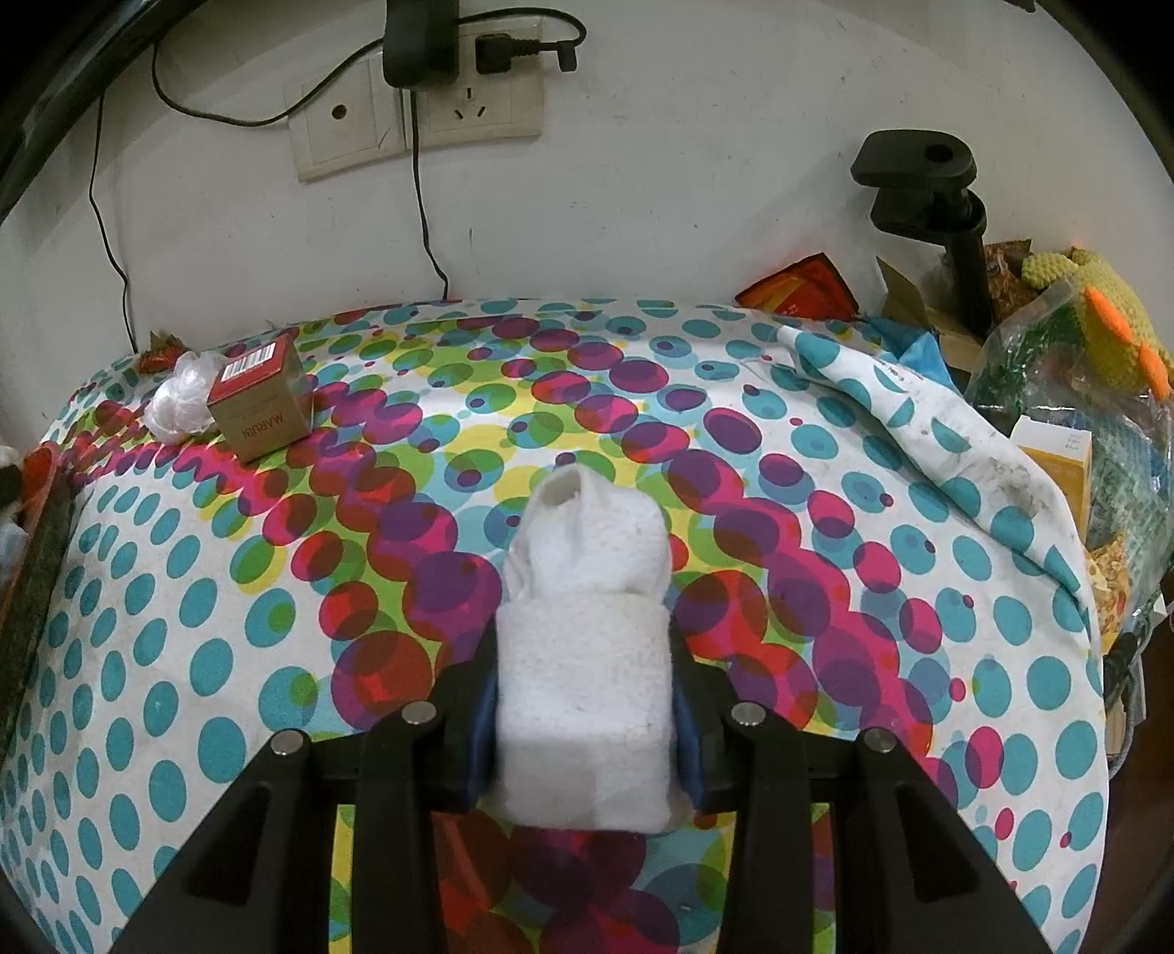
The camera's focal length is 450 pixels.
### What width must the gripper clear to close on the white towel at (585,667) (inches)?
approx. 1.4 in

### Which one is more in the foreground, the polka-dot cloth at (874,561) or the brown carton at (263,398)?
the polka-dot cloth

### please estimate depth for the white towel at (585,667)
Give it in inches.
approx. 3.3 in

